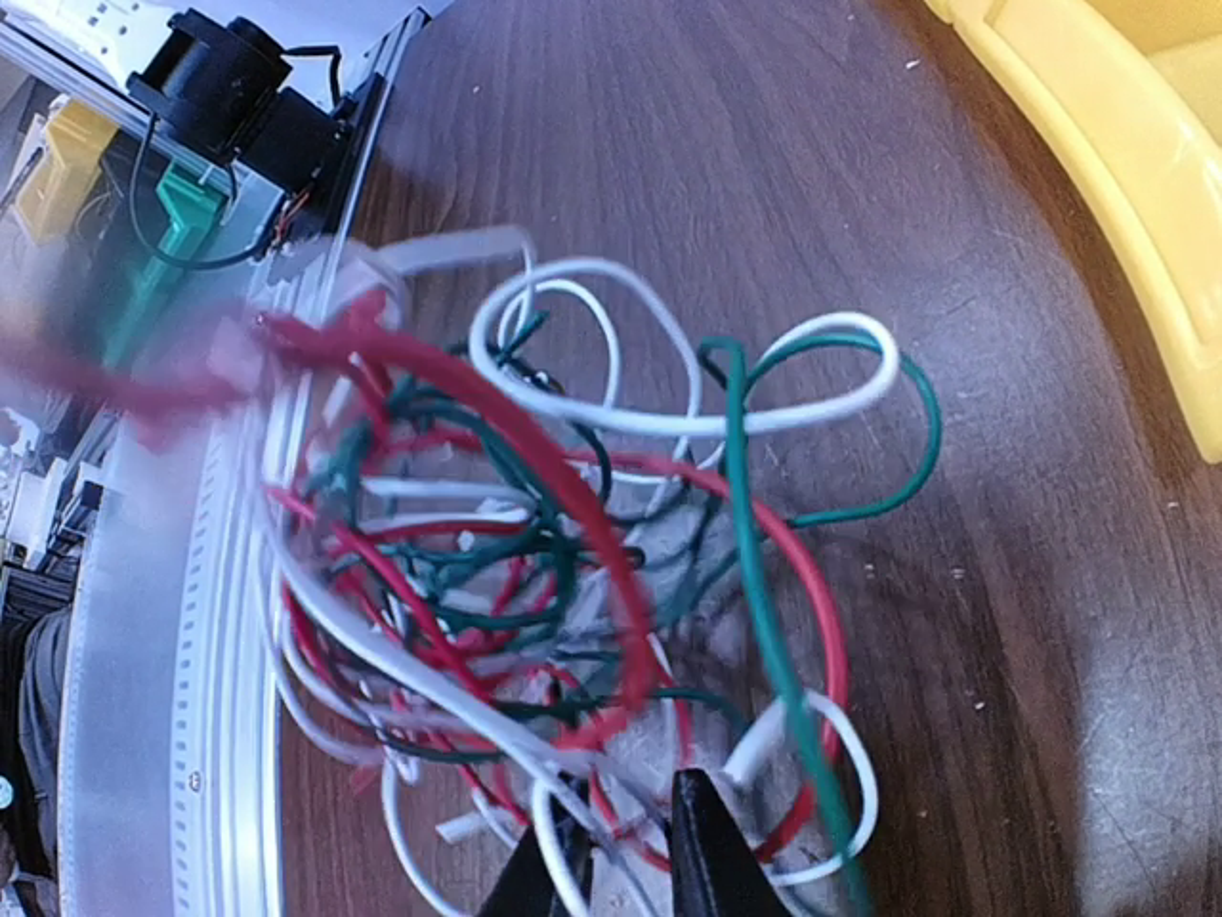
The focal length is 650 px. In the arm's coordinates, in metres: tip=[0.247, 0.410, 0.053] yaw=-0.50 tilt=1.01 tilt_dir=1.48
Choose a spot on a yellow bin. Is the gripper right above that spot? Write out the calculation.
Yellow bin: pixel (1117, 77)
Going straight down, the gripper lands at: (730, 788)
Gap right in the picture ~ 0.111 m
Gap up in the picture ~ 0.099 m
Picture right, in the arm's axes = (cos(yaw), sin(yaw)) = (cos(-0.50), sin(-0.50)) = (0.878, -0.479)
Picture up, in the arm's axes = (-sin(yaw), cos(yaw)) = (0.479, 0.878)
Move = gap right * picture right + gap up * picture up = 0.111 * (0.878, -0.479) + 0.099 * (0.479, 0.878) = (0.145, 0.034) m
New position = tip + move = (0.247, 0.410) + (0.145, 0.034) = (0.392, 0.444) m
Length of the move = sqrt(0.145**2 + 0.034**2) = 0.149 m
Lined up (within 0.02 m)? 0.149 >= 0.02, so no
